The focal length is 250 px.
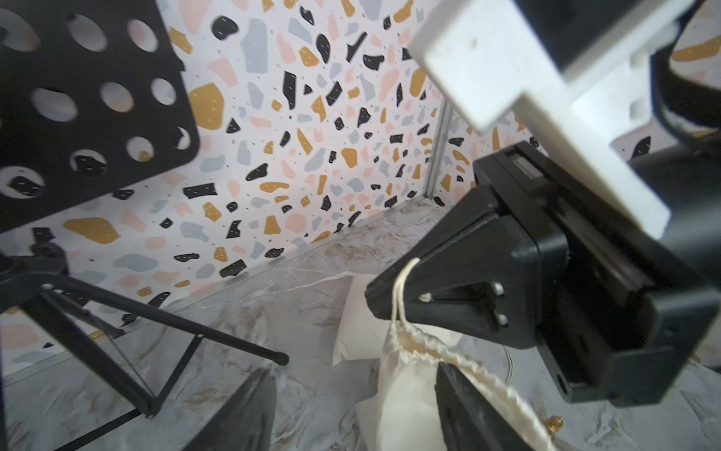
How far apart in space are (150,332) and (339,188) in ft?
1.609

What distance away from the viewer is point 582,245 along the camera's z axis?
85 millimetres

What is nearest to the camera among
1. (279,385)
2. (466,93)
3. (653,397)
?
(466,93)

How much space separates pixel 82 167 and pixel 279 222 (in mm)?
402

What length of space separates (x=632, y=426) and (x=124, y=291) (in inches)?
34.94

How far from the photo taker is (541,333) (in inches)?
4.21

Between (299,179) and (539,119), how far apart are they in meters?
0.563

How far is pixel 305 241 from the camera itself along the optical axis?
69.8cm

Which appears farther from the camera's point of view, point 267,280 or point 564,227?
point 267,280

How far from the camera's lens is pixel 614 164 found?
0.229 ft

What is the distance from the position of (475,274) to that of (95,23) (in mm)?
335

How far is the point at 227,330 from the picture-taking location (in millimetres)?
480

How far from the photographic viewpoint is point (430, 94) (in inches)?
28.30

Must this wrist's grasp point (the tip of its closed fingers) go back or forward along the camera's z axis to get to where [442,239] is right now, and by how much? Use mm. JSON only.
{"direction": "forward", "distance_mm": 21}

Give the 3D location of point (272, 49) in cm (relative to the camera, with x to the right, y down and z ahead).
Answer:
(-14.6, -30.0, 43.7)

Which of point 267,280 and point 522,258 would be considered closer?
point 522,258

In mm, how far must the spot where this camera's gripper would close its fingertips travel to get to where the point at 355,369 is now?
376

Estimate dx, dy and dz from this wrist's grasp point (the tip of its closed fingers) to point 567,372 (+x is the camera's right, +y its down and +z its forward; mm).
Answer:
(80, -2, 0)

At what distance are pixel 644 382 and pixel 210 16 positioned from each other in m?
0.543

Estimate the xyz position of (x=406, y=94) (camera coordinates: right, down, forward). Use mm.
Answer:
(131, -345, 663)

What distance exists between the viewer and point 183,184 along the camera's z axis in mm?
452

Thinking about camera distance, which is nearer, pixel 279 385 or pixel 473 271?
pixel 473 271

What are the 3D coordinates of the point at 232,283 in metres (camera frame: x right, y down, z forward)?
(-0.282, 0.104, 0.576)

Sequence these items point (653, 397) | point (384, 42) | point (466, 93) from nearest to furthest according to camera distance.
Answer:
point (466, 93)
point (653, 397)
point (384, 42)

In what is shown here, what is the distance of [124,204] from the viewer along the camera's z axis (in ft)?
1.354

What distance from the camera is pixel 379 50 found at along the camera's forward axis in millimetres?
559

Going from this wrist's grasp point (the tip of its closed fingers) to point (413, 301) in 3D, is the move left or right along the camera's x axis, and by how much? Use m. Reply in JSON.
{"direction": "right", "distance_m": 0.030}
